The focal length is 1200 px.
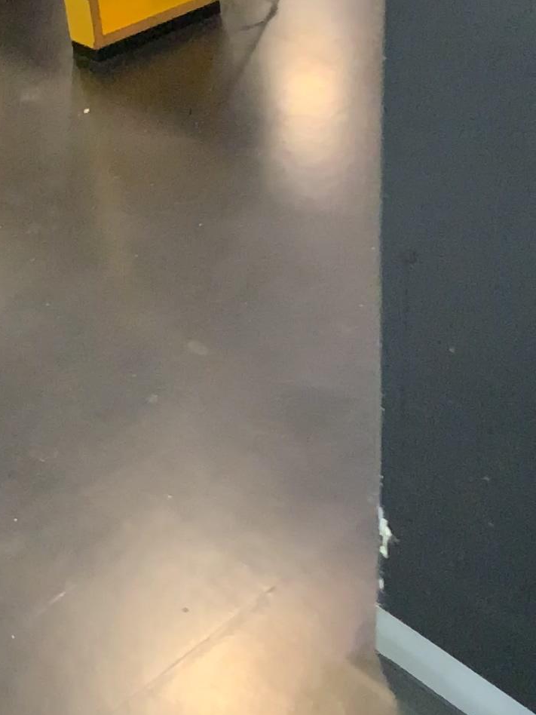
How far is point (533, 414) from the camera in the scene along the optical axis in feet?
3.93

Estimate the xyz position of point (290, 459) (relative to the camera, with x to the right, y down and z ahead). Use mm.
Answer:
(36, 164, 1939)

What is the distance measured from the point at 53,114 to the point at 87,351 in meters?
1.04

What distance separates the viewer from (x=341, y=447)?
1.96 meters

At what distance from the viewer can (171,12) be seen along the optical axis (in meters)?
3.49

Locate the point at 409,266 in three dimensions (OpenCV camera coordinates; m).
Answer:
(0.14, -0.09, 1.23)

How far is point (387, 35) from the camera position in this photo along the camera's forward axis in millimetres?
1104

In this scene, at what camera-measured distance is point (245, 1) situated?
358cm

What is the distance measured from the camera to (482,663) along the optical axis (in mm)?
1465

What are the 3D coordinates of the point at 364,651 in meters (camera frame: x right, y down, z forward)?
(0.13, 0.40, 1.62)

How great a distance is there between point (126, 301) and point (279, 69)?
3.61ft

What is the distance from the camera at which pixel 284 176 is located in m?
2.71

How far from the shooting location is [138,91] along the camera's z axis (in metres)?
3.11

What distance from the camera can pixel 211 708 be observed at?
1559 mm

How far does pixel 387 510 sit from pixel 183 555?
44 centimetres
